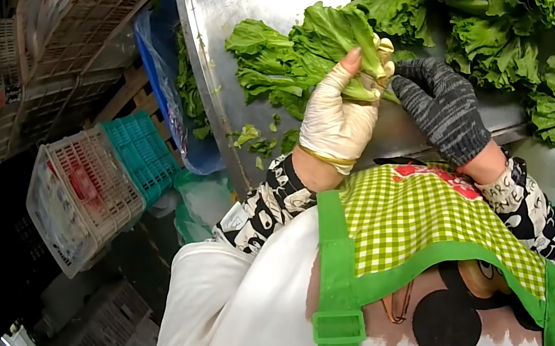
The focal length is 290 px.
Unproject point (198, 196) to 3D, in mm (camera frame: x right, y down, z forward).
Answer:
(-301, 89, 1063)

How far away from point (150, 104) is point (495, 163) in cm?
139.5

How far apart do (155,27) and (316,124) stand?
2.919ft

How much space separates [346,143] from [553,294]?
0.778ft

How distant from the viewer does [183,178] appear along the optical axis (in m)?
1.112

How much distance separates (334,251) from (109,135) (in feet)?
3.916

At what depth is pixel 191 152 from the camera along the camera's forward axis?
0.965 m

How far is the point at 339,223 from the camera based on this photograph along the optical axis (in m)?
0.229

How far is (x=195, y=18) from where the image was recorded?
0.421m

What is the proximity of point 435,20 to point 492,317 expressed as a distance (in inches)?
15.17

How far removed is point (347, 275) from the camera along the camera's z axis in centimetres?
18.1

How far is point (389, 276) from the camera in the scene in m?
0.168

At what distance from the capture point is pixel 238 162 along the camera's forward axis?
48.1 cm

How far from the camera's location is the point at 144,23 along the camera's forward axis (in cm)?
83.0

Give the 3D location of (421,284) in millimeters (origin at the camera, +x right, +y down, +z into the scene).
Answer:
(96, 81, 173)

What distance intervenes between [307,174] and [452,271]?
0.560 feet

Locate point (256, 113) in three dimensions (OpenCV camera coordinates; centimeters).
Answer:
(-3.4, -9.1, 44.5)

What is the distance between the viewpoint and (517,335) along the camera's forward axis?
122mm
